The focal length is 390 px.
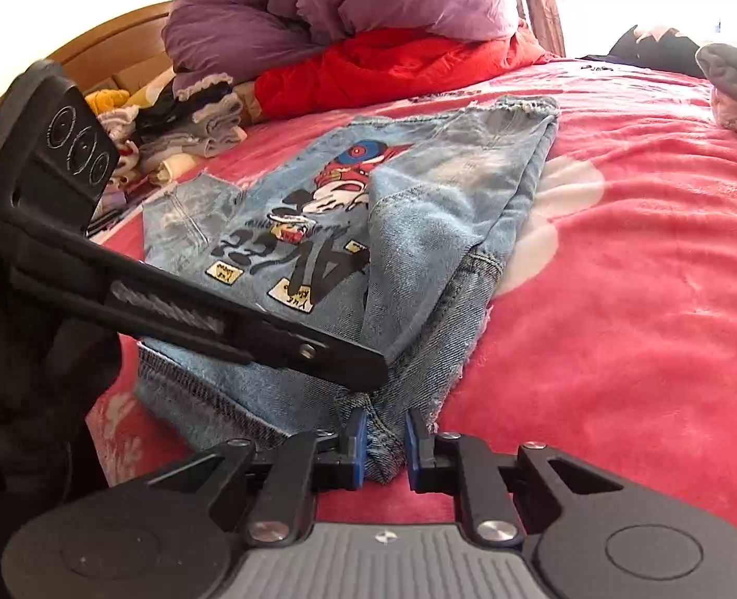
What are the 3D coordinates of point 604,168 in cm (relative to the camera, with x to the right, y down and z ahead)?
(18.4, -10.7, 25.2)

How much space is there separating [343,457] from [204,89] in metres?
0.668

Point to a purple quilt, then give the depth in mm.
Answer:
[335,15], 600 mm

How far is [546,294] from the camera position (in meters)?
0.181

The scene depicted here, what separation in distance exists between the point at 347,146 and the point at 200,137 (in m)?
0.325

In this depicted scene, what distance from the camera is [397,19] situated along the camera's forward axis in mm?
552

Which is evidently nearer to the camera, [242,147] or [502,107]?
[502,107]

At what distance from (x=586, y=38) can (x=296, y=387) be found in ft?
8.065

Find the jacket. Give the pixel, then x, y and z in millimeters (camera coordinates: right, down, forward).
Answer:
(294, 224), at (-55, -56, 282)

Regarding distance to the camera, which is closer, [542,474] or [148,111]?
[542,474]

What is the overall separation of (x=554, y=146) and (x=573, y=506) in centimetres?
32.4

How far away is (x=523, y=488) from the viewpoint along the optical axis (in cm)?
7.6

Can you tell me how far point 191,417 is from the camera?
0.561 feet

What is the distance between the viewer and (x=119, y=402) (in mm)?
206

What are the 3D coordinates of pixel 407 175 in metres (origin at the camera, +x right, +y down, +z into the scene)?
(0.030, -0.098, 0.294)

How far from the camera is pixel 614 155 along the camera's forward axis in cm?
25.9

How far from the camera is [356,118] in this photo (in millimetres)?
488

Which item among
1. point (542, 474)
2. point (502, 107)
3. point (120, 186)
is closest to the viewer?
point (542, 474)

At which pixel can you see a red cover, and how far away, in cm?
(388,62), 59.7 cm

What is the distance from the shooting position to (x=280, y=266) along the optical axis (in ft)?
0.813
